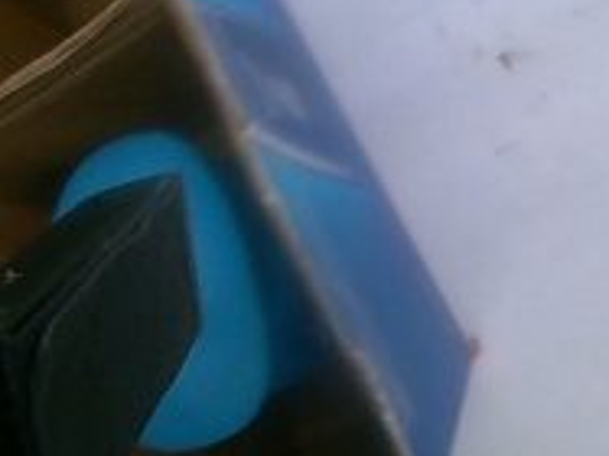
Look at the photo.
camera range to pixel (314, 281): 17.2 centimetres
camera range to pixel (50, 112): 21.9 centimetres
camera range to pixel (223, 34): 19.9 centimetres
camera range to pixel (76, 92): 21.5 centimetres
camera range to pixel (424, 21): 32.2 centimetres
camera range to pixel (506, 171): 31.7 centimetres
